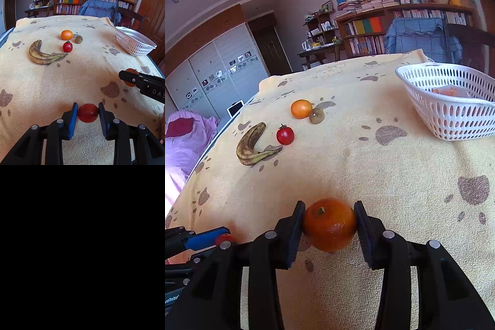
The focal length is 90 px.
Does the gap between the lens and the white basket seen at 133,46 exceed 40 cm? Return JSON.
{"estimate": false}
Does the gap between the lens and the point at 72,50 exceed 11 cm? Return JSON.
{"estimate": true}
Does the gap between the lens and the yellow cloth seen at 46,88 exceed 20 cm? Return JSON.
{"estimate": false}
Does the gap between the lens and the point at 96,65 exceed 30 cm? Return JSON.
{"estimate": false}
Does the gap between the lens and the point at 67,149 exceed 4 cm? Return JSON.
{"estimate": true}
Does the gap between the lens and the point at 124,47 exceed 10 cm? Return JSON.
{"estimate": true}
